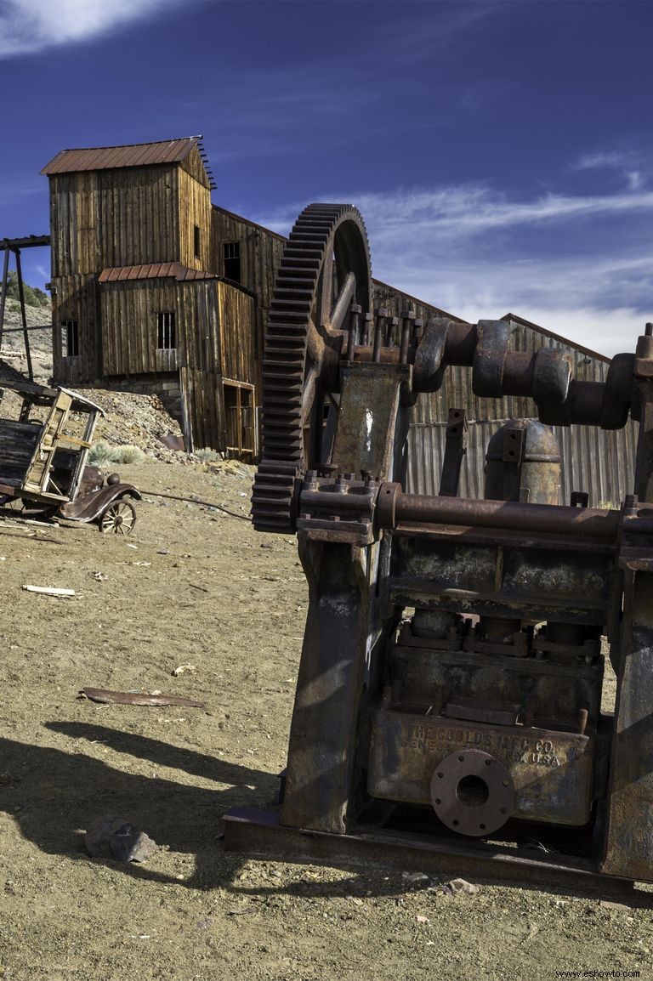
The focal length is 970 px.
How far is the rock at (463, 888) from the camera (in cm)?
370.1
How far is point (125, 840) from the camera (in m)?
4.03
